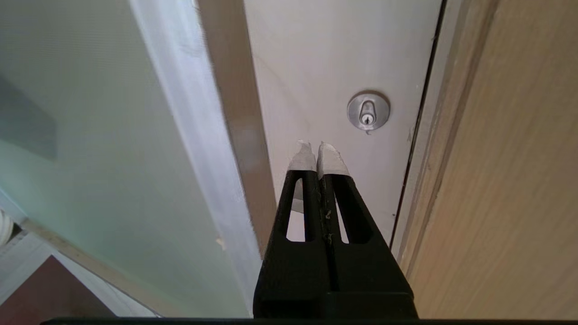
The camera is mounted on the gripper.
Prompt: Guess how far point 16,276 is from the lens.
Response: 21.5 inches.

